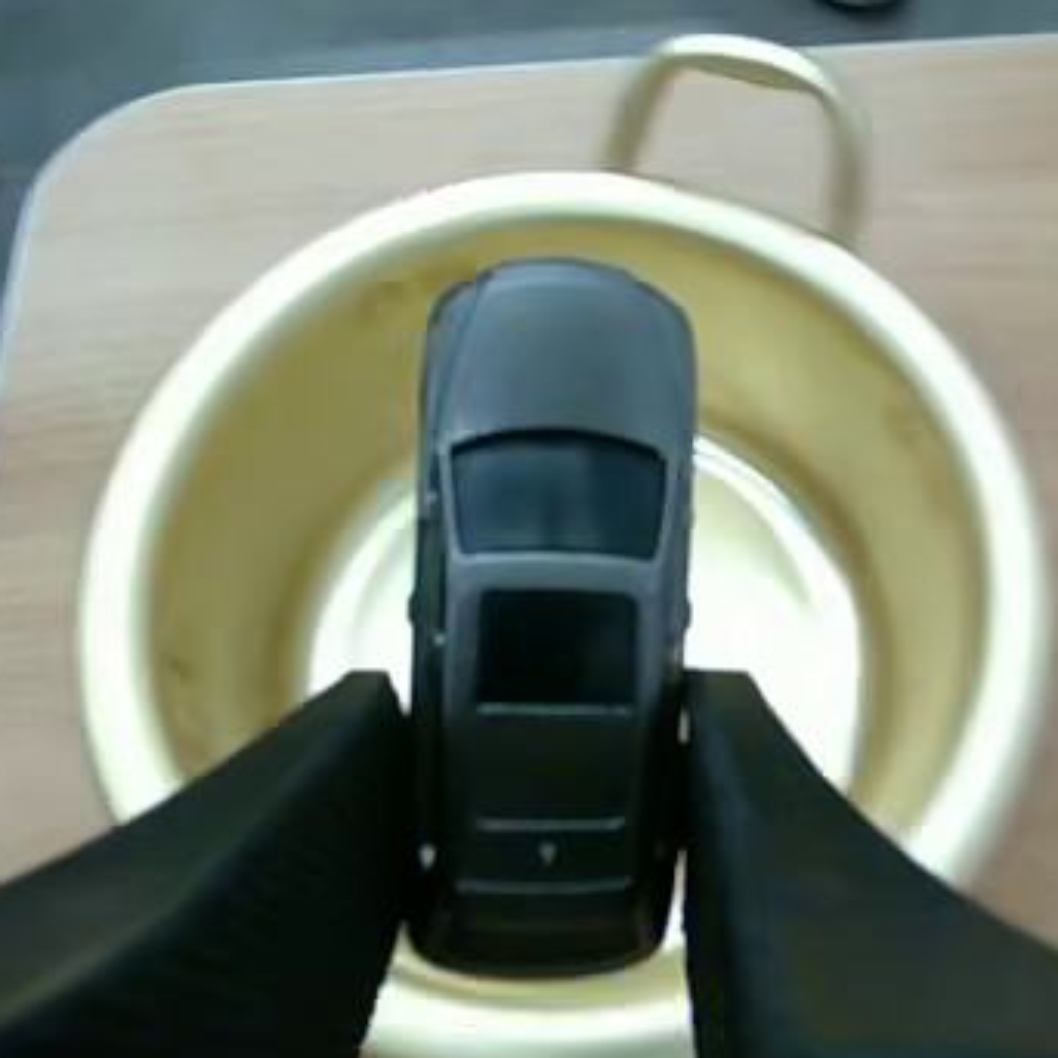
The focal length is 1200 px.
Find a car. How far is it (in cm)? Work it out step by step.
Position in the image: (552, 567)
Edge pixels: (539, 974), (561, 260)
Size in pixels = √((561 - 539)² + (974 - 260)²) = 714 px
True size ≈ 6.6 cm
Depth = focal length × true size / size in pixels = 1200 × 6.6 / 714 = 11.1 cm
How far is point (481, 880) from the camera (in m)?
0.107
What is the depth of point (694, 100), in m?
0.350
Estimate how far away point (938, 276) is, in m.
0.321
